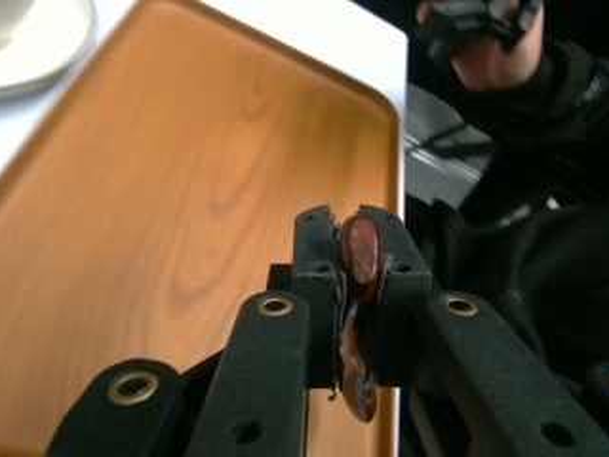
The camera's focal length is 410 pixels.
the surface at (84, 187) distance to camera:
26.0 cm
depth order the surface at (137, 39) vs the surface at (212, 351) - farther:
The surface at (137, 39)
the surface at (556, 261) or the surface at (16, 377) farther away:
The surface at (556, 261)
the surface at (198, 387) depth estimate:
6.5 cm
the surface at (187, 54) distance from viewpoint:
35.9 cm
